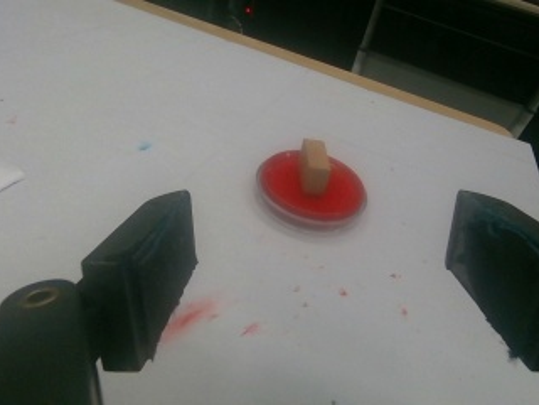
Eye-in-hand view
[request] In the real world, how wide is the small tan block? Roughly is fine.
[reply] 2 centimetres.
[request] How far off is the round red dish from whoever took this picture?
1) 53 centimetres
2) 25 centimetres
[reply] 2
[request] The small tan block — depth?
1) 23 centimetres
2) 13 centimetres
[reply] 1
